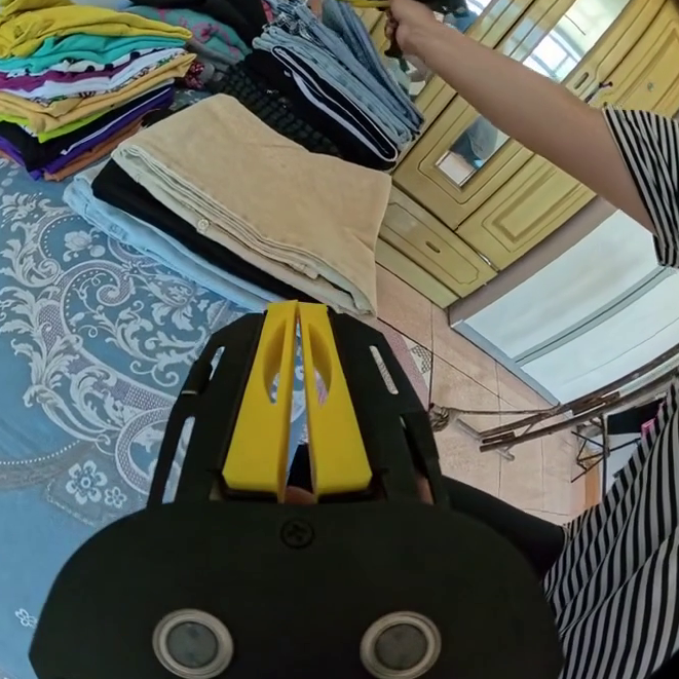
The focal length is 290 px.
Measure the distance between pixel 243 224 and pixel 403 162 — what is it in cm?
134.3

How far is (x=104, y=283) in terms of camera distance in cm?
31.9

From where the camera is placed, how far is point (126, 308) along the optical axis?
1.077 ft

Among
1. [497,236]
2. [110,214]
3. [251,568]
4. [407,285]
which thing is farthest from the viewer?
[407,285]

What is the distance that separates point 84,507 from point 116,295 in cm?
28.7

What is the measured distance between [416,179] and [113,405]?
5.144ft

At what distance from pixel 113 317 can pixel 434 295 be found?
1945 millimetres

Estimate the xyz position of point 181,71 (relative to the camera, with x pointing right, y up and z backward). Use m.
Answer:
(-0.325, 0.587, -0.391)

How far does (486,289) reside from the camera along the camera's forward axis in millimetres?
1848

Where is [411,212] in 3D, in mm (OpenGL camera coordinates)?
(415, 692, -1488)

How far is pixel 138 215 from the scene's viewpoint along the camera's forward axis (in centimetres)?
26.6

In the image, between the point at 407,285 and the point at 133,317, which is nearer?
the point at 133,317

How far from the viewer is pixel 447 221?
151.0cm

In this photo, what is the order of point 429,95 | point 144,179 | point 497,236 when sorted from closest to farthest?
point 144,179, point 429,95, point 497,236

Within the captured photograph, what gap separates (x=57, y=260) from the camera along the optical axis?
11.08 inches

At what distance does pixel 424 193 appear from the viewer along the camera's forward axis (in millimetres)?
1405

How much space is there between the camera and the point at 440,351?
1854 millimetres

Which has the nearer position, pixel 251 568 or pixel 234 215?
pixel 251 568

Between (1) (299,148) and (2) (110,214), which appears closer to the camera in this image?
(2) (110,214)

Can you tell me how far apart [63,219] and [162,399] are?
35.2 centimetres

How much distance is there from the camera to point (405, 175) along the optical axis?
4.398 ft

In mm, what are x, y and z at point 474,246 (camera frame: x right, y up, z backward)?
(829, 544, -1608)

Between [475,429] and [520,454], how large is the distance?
71.5 centimetres
